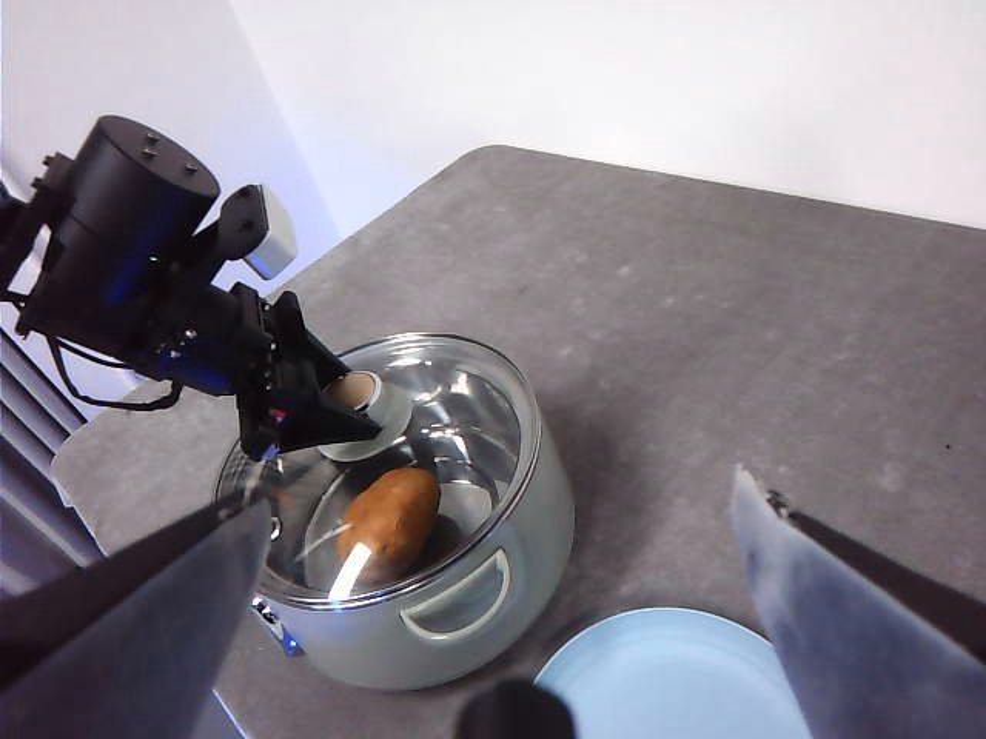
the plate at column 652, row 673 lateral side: right
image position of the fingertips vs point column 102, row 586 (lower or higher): higher
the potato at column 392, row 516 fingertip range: 37.6 centimeters
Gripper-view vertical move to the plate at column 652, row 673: down
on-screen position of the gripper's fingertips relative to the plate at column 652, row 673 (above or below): above
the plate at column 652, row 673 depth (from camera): 46.6 centimeters
